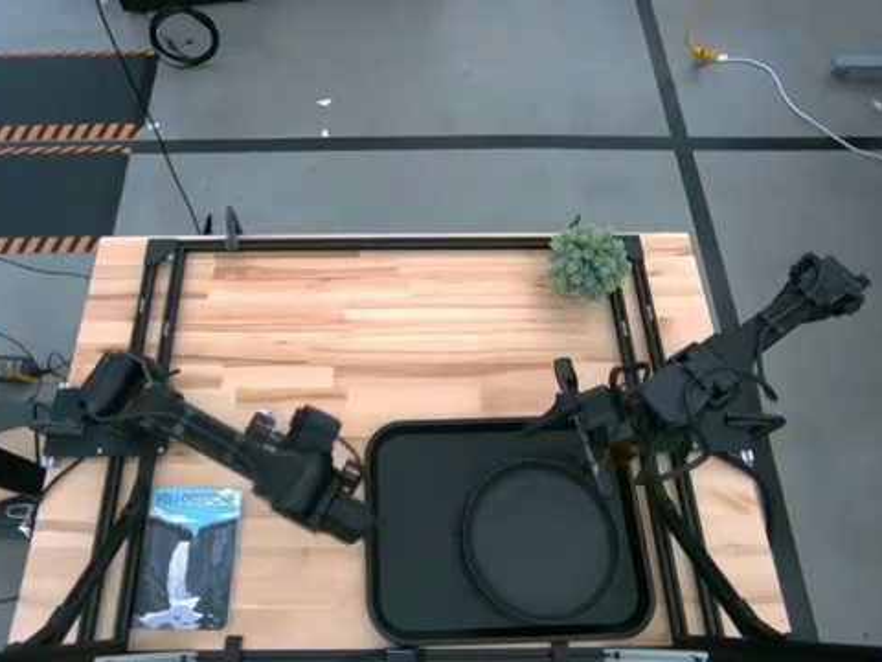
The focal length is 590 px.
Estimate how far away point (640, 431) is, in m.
0.71
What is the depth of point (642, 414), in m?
0.71
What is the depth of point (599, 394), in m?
0.68
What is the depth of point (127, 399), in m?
0.69
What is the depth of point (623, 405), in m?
0.72
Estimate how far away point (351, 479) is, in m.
0.85
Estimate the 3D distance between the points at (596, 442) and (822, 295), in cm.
33.6
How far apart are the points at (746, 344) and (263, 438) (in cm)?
64.3
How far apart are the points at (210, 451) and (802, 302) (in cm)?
73.6
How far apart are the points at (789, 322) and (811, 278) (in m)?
0.07
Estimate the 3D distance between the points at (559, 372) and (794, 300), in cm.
30.2
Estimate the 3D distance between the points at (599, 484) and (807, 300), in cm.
35.1
